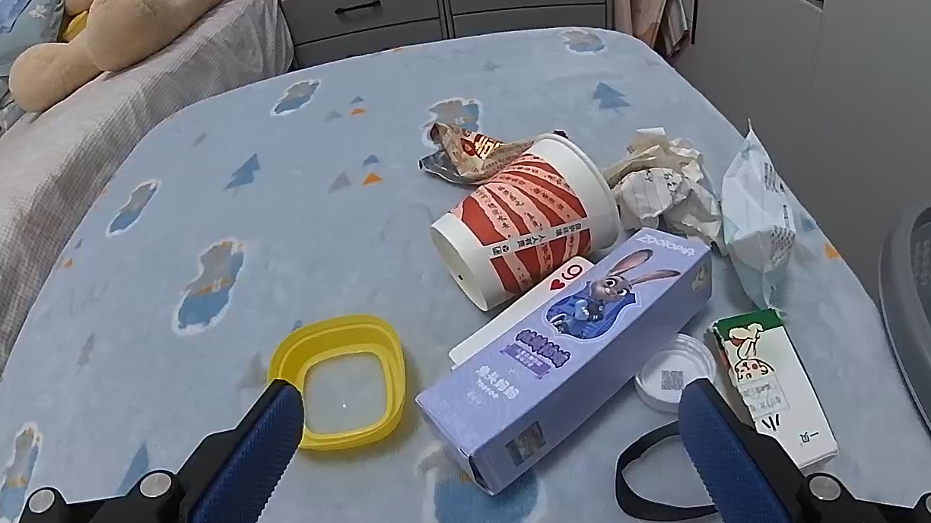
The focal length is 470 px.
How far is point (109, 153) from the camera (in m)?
0.504
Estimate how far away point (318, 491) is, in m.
0.187
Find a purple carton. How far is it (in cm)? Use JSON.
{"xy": [565, 357], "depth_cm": 18.1}
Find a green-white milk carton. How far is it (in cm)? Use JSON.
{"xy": [774, 380], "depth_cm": 17.2}
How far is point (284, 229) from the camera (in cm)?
32.0
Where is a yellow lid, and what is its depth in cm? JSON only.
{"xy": [341, 380], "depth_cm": 22.8}
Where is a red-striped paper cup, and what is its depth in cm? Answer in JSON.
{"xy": [527, 224], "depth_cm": 22.0}
